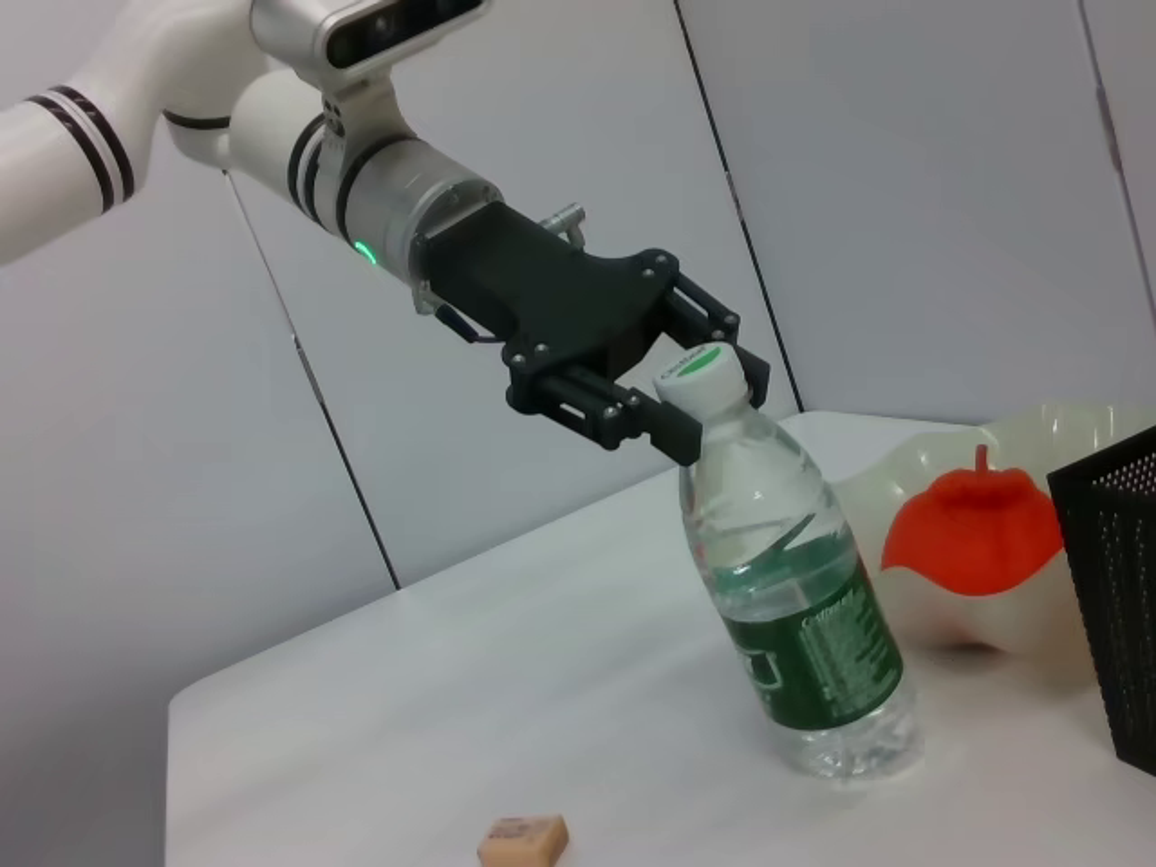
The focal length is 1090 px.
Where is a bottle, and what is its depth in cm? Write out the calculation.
Position in the image: (768, 533)
Endpoints: (688, 354), (874, 777)
Apparent size = √((874 - 688)² + (777 - 354)²) = 462 px
Physical size ≈ 18.0 cm
Depth = focal length · physical size / apparent size = 1090 · 18.0 / 462 = 42.5 cm
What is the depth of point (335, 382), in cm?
88.7
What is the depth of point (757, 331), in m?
1.002
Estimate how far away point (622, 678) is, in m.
0.598
